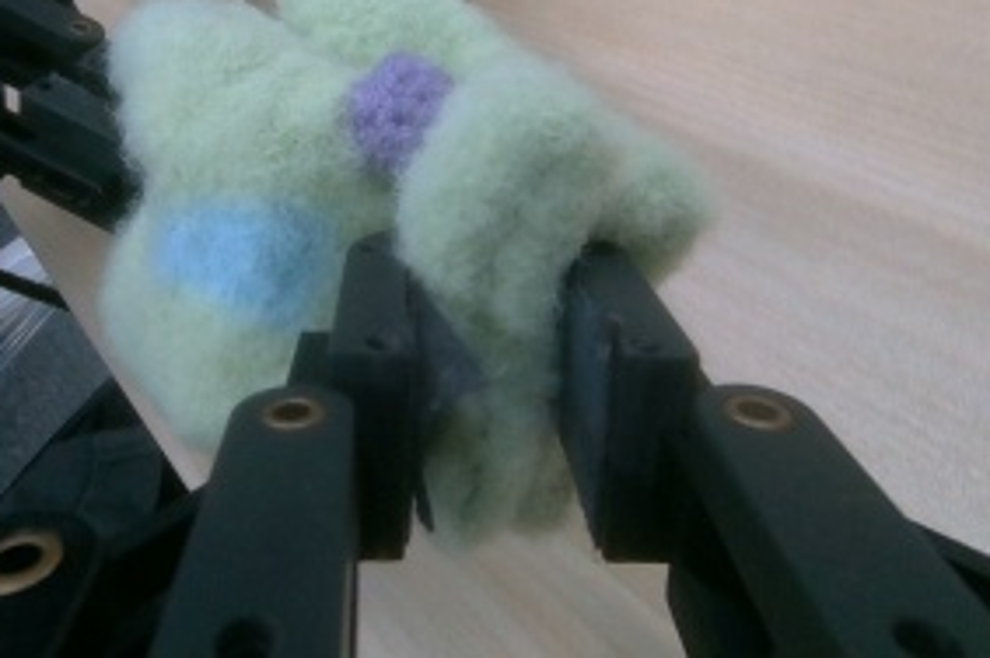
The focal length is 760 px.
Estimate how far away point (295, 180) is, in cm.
9.5
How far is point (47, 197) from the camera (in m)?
0.152
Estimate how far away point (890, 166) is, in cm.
14.5
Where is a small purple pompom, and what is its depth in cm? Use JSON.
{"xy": [397, 99], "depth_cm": 9.3}
